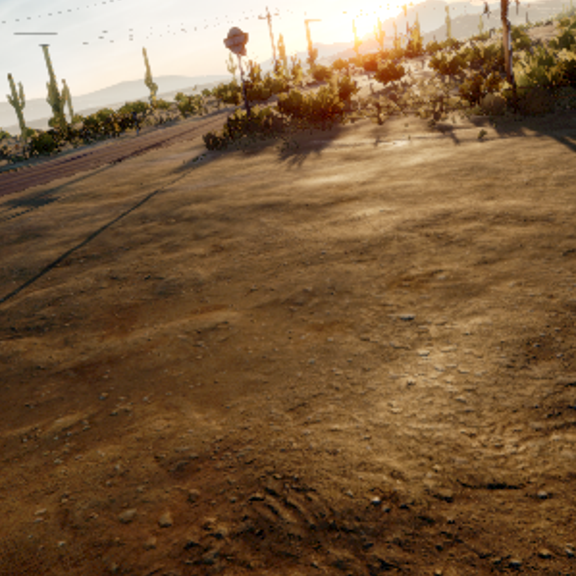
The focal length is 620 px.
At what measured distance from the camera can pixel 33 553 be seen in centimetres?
452

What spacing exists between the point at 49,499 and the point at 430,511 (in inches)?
117

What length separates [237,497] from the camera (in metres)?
4.74

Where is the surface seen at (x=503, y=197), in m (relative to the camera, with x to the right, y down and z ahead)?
(3.85, -1.70, 11.45)

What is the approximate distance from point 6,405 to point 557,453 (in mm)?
5496

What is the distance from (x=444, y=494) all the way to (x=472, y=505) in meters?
0.21

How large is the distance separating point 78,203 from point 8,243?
386 centimetres

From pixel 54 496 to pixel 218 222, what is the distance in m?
8.49

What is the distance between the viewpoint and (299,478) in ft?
15.9

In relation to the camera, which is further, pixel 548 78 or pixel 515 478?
pixel 548 78

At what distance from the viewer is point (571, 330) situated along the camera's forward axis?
254 inches

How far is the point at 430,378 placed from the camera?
237 inches

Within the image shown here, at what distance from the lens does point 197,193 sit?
1599 centimetres

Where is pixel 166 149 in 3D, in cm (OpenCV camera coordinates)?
(-584, -667, 2838)

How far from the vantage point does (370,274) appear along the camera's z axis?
8.74 meters

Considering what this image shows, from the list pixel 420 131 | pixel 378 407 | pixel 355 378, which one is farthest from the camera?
pixel 420 131

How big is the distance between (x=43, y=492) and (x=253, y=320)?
11.4ft

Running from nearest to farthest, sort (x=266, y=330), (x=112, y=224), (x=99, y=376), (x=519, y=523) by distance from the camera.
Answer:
(x=519, y=523) < (x=99, y=376) < (x=266, y=330) < (x=112, y=224)

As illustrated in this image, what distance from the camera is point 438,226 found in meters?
10.3

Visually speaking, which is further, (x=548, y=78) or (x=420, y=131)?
(x=548, y=78)

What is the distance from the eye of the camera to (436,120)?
22.5m

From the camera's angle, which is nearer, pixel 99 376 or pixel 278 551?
pixel 278 551

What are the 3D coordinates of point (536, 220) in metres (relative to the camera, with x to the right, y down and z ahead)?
(3.81, -1.10, 9.89)
